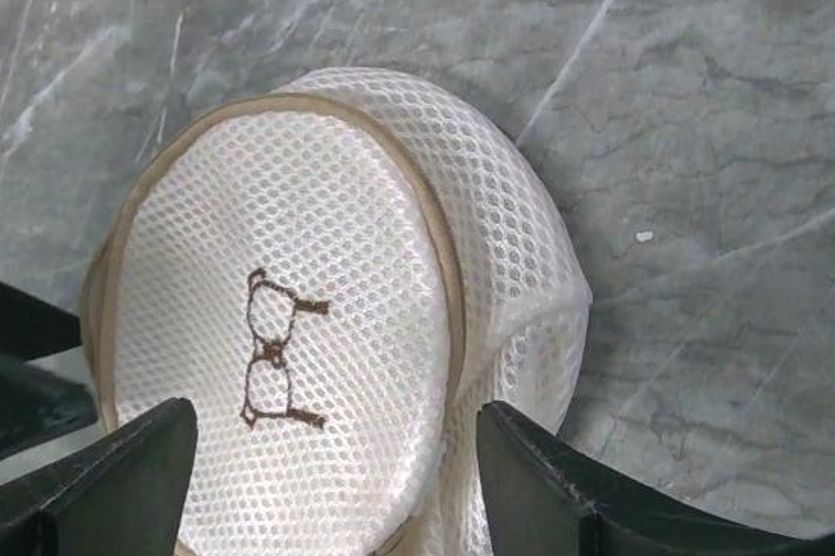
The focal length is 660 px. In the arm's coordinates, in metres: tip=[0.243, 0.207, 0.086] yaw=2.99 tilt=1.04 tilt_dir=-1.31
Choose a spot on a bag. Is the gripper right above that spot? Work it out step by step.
Bag: pixel (337, 291)
Where the gripper would land: (429, 403)
Offset right in the picture: about -0.032 m
Offset up in the picture: about 0.033 m
Picture right, in the arm's axes = (cos(yaw), sin(yaw)) = (cos(2.99), sin(2.99)) = (-0.989, 0.151)
Picture up, in the arm's axes = (-sin(yaw), cos(yaw)) = (-0.151, -0.989)
Move = offset right * picture right + offset up * picture up = -0.032 * (-0.989, 0.151) + 0.033 * (-0.151, -0.989) = (0.027, -0.037) m
Target = tip + move = (0.243, 0.207) + (0.027, -0.037) = (0.270, 0.170) m
Distance to move = sqrt(0.027^2 + (-0.037)^2) = 0.046 m
Lined up (within 0.02 m)? 0.046 >= 0.02, so no
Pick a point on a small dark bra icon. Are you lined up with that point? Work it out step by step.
Small dark bra icon: pixel (275, 303)
Where the gripper would land: (429, 403)
Offset right in the picture: about -0.060 m
Offset up in the picture: about 0.031 m
Picture right, in the arm's axes = (cos(yaw), sin(yaw)) = (cos(2.99), sin(2.99)) = (-0.989, 0.151)
Picture up, in the arm's axes = (-sin(yaw), cos(yaw)) = (-0.151, -0.989)
Move = offset right * picture right + offset up * picture up = -0.060 * (-0.989, 0.151) + 0.031 * (-0.151, -0.989) = (0.055, -0.040) m
Target = tip + move = (0.243, 0.207) + (0.055, -0.040) = (0.298, 0.167) m
Distance to move = sqrt(0.055^2 + (-0.040)^2) = 0.068 m
Lined up (within 0.02 m)? 0.068 >= 0.02, so no
